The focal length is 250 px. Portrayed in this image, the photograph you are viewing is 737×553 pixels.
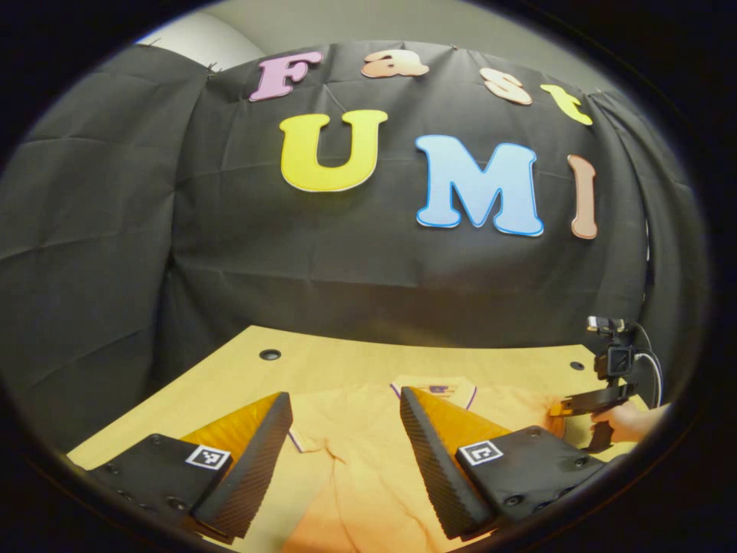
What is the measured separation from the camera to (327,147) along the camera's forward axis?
2.141 ft

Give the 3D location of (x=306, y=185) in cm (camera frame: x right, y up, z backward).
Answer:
(-17.9, 31.2, -67.4)

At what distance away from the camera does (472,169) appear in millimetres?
590

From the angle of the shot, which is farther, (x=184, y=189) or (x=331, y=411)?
(x=184, y=189)

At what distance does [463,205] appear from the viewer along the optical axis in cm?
61.1

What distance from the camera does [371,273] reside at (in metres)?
0.67

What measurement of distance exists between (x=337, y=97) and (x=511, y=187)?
645 millimetres

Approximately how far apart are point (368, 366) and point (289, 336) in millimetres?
260

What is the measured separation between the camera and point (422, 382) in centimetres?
46.9

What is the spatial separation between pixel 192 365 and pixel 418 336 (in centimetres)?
97.6

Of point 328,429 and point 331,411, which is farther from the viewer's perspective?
point 331,411

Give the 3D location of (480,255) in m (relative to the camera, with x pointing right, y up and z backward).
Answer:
(0.303, 0.065, -0.614)

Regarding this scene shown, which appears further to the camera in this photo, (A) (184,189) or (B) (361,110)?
(A) (184,189)

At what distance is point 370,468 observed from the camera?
0.24 metres

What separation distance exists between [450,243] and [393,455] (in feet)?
1.85

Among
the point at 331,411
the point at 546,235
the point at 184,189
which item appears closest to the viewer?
the point at 331,411

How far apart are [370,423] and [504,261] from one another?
558mm

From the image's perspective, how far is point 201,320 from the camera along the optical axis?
793mm

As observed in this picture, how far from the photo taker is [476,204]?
1.980ft

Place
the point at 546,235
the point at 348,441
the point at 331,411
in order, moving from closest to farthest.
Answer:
the point at 348,441, the point at 331,411, the point at 546,235

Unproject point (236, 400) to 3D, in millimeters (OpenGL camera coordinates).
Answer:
(-244, -269, -362)

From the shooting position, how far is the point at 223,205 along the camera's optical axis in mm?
718

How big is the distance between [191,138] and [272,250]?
31.03 inches
